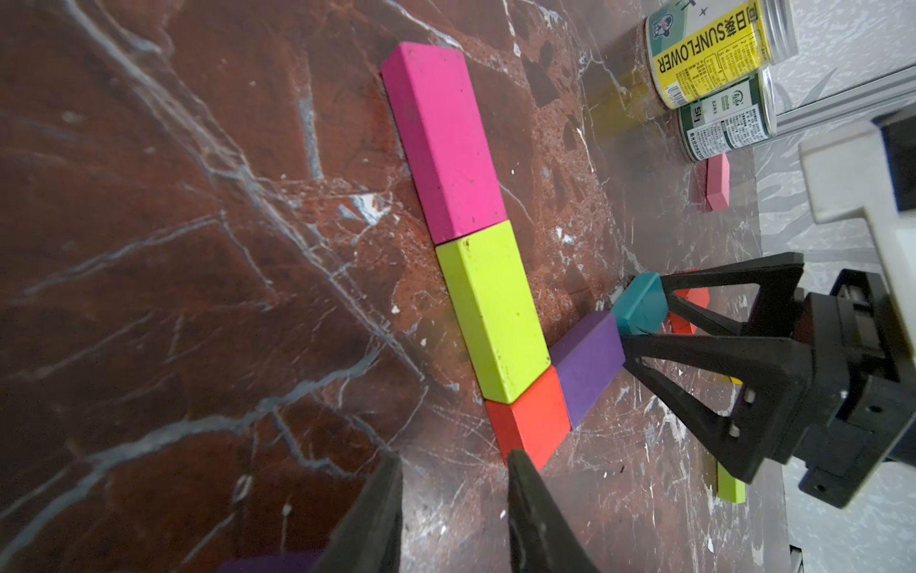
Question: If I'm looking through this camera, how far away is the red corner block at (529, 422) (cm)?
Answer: It's 12.3 cm away.

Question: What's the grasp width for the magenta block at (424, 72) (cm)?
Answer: My estimate is 3.0 cm.

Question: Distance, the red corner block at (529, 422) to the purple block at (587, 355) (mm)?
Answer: 49 mm or so.

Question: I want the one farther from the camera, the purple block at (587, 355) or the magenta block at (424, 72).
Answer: The purple block, it's more distant.

